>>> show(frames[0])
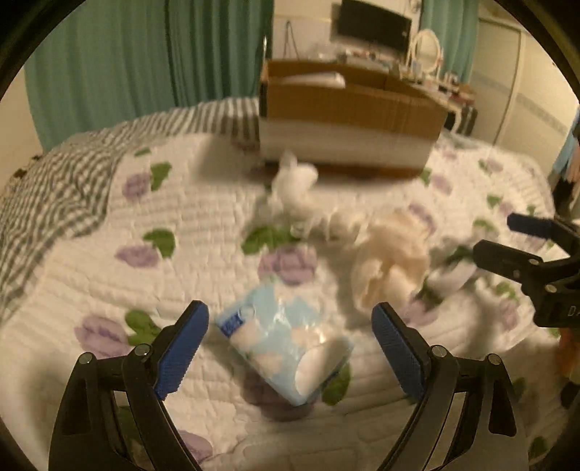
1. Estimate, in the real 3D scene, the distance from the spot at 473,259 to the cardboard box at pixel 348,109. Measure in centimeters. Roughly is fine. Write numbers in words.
eighteen centimetres
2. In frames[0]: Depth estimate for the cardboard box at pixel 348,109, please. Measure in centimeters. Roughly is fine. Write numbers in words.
seventeen centimetres
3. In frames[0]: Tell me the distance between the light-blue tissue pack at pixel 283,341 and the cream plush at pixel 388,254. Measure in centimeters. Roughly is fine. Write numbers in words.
ten centimetres
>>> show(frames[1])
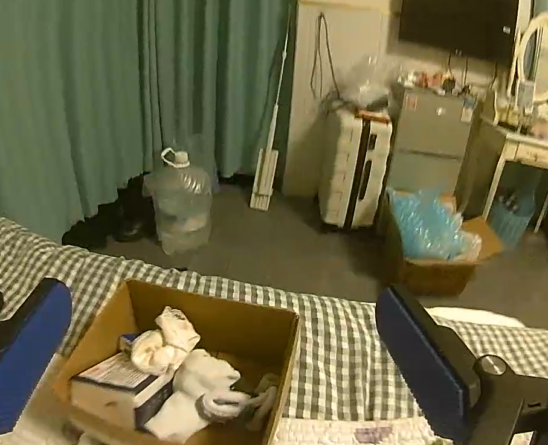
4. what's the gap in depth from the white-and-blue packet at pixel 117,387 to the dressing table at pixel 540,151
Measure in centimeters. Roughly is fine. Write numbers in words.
one hundred twenty centimetres
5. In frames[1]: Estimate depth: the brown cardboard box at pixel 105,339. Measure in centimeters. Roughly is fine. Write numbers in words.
thirty-eight centimetres
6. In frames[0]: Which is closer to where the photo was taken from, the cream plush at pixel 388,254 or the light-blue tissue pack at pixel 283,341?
the light-blue tissue pack
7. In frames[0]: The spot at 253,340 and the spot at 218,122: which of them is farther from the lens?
the spot at 218,122
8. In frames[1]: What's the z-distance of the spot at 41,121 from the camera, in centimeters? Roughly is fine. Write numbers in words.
one hundred sixteen centimetres
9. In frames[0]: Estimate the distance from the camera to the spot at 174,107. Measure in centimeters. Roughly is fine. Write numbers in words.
one hundred fifty centimetres
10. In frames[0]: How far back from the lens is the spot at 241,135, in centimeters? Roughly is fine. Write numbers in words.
twenty-nine centimetres
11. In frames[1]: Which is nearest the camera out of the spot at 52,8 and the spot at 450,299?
the spot at 52,8
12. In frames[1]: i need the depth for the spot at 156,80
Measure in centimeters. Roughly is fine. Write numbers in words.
one hundred ninety-one centimetres
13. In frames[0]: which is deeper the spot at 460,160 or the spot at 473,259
the spot at 460,160
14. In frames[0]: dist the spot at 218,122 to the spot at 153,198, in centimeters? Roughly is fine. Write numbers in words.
nineteen centimetres
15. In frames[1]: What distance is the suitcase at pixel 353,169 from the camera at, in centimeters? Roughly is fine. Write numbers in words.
one hundred seventy centimetres
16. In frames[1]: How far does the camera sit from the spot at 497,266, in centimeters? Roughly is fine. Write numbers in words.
one hundred seventy centimetres
